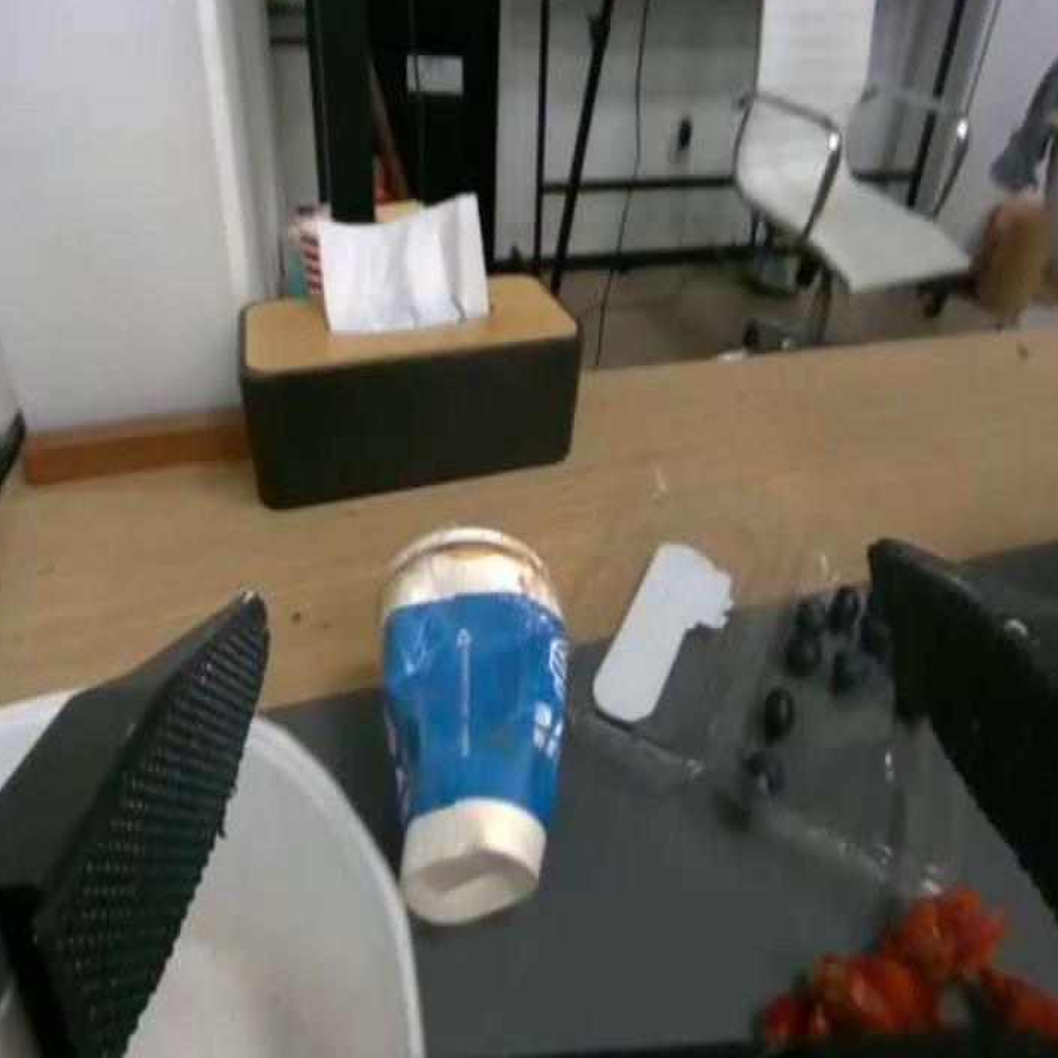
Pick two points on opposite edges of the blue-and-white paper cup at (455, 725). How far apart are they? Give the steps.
Real size ~ 7.3 cm
Opposite edges: (385, 725), (566, 725)
Size in the image = 566 - 385 = 181 px
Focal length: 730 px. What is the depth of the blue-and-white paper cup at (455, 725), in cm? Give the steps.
Distance = focal length * real size / size in the image = 730 * 7.3 / 181 = 29.4 cm
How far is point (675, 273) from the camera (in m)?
2.664
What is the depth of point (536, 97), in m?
2.470
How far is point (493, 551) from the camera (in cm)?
32.7
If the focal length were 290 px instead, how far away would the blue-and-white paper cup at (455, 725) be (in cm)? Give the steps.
Distance = focal length * real size / size in the image = 290 * 7.3 / 181 = 11.7 cm
